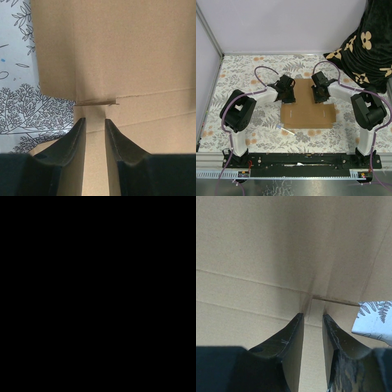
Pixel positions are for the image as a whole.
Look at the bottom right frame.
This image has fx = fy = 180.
Exercise: find the lateral displacement from the fingertips to the cardboard at (261, 241).
Left: 1.5 inches
how far forward along the tool axis is the cardboard at (261, 241) relative to the finger tips
1.2 inches
